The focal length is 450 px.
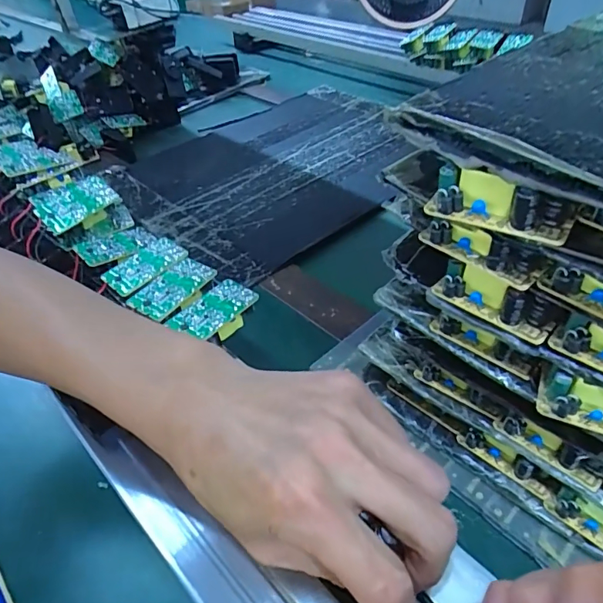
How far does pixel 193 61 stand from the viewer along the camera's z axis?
826mm

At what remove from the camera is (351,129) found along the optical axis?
0.72 metres

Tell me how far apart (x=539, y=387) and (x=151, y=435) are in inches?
7.96

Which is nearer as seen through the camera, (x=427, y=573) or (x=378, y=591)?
(x=378, y=591)

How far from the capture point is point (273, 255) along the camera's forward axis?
50.2cm

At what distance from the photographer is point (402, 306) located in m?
0.30

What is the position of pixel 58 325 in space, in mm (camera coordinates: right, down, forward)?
(-130, 13, 246)

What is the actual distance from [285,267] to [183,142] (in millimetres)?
390

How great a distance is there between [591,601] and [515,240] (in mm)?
136

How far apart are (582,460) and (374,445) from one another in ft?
0.48

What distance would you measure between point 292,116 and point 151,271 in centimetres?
51.5

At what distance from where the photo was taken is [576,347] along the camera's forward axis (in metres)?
0.22

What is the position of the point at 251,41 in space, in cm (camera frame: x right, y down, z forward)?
(-11.3, -59.2, 103.6)

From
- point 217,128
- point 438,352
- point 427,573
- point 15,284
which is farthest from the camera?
point 217,128

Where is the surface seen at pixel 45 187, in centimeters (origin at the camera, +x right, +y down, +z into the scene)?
(-24.4, -10.9, 43.9)

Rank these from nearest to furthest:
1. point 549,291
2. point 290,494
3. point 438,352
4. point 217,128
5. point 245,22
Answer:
point 290,494, point 549,291, point 438,352, point 217,128, point 245,22

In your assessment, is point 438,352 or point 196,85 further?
point 196,85

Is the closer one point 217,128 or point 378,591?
point 378,591

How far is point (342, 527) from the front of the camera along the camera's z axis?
16.5 centimetres

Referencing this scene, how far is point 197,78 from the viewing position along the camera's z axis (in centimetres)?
87.2

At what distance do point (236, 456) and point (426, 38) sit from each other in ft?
2.60

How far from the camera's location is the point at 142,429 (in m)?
0.22

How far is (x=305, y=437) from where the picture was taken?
0.18m
